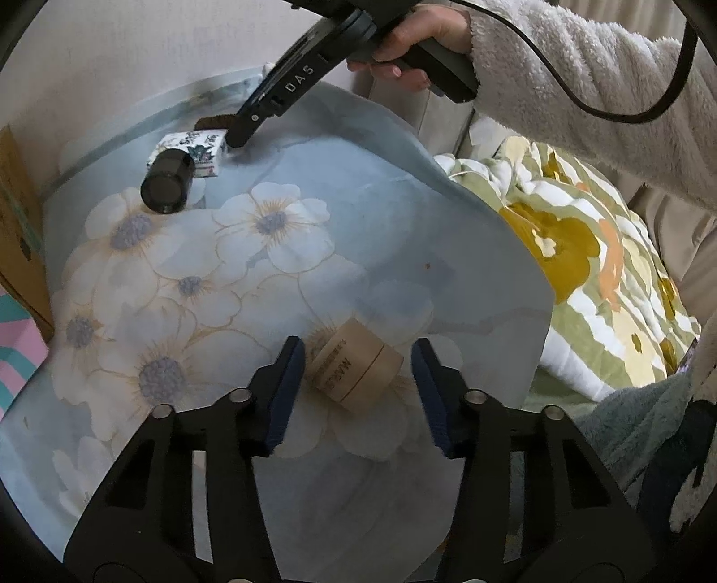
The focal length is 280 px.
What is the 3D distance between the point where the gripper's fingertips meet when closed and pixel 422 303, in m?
0.071

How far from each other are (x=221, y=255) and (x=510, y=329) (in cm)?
20.9

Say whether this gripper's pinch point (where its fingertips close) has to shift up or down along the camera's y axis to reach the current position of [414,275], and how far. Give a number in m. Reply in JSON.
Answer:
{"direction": "up", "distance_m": 0.045}

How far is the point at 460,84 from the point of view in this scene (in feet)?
0.475

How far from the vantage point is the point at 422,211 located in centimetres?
22.4

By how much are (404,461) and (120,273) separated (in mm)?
210

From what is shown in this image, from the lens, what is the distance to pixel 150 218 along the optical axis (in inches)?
6.26

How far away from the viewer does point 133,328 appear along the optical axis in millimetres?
121

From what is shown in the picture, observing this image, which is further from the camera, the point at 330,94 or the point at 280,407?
the point at 330,94

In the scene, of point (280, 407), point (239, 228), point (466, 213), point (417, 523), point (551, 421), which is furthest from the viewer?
point (466, 213)

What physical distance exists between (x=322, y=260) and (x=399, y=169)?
134 millimetres

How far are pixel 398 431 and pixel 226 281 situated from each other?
0.132 m

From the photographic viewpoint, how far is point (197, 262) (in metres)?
0.154

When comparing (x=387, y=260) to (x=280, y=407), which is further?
(x=387, y=260)

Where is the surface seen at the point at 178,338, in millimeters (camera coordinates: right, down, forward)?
(-100, 26, 128)

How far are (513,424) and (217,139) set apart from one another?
0.259 meters

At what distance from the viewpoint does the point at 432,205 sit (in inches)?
9.06

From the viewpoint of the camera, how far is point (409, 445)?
131 mm

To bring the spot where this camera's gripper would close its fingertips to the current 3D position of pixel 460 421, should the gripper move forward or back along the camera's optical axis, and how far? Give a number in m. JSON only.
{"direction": "back", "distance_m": 0.059}

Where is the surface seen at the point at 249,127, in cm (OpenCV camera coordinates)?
(-8.7, -13.1, 18.2)

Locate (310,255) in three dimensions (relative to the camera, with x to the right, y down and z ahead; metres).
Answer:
(-0.031, -0.023, 0.180)

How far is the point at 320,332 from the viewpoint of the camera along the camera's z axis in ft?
0.504

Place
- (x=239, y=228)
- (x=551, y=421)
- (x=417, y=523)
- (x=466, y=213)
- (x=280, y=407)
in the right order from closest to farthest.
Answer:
(x=551, y=421)
(x=280, y=407)
(x=417, y=523)
(x=239, y=228)
(x=466, y=213)

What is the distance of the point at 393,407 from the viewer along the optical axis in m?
0.140

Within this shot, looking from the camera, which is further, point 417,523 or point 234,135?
point 234,135

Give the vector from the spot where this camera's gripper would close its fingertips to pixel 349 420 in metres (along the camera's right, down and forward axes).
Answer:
(-0.004, 0.032, 0.001)

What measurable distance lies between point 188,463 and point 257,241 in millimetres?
144
